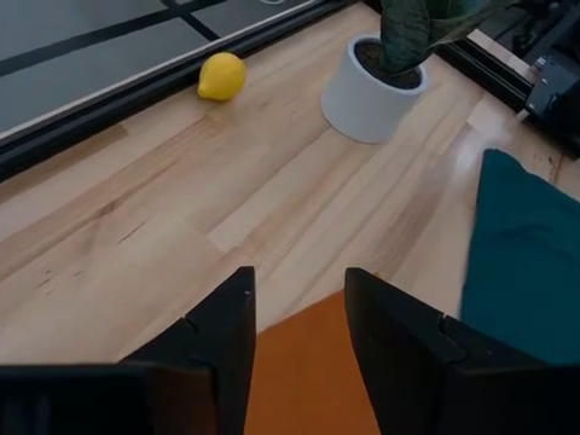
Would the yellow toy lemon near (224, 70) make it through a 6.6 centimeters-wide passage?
Yes
